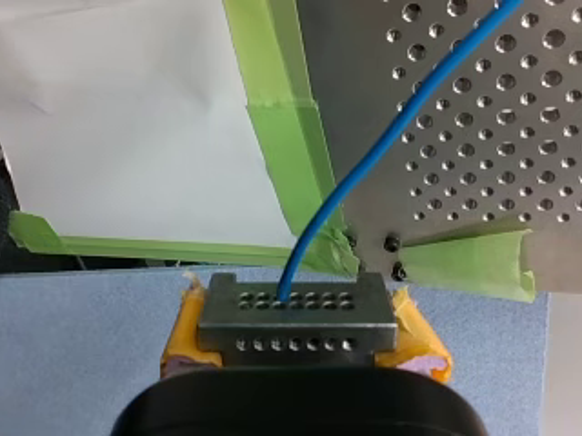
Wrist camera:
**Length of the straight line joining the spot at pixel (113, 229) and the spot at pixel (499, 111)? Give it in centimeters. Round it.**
About 33 cm

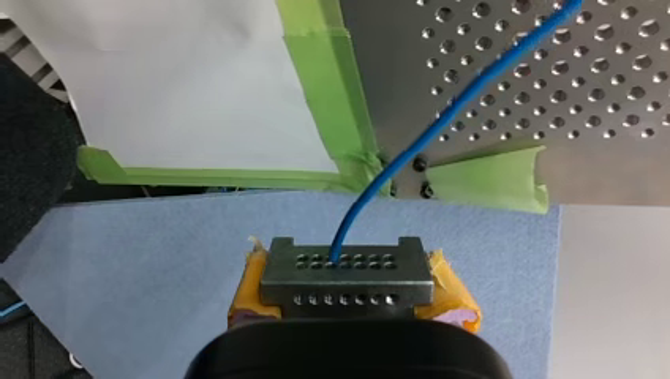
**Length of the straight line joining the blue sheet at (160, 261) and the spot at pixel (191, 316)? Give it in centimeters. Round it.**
About 9 cm

